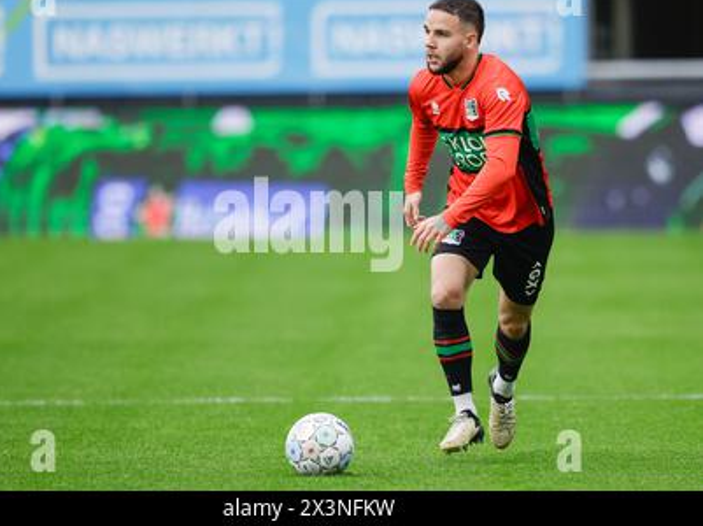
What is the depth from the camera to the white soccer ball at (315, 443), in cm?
1656.2
